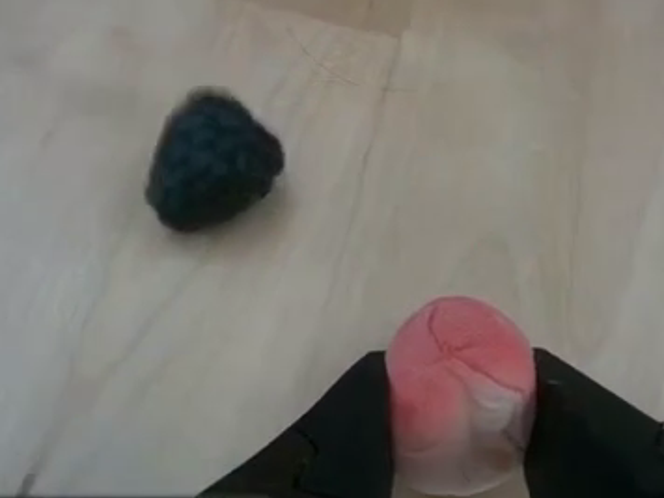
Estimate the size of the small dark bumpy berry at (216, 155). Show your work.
Real span ≈ 2.4 cm
Opposite edges: (159, 213), (252, 120)
Apparent span = √((252 − 159)² + (213 − 120)²) = 132 px
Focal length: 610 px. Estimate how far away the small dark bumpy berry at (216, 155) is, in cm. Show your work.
Depth = focal length × real span ÷ apparent span = 610 × 2.4 ÷ 132 = 11.1 cm
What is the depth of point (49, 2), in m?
0.137
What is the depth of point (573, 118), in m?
0.141
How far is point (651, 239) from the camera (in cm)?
13.1
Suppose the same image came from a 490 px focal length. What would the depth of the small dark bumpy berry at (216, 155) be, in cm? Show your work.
Depth = focal length × real span ÷ apparent span = 490 × 2.4 ÷ 132 = 8.9 cm
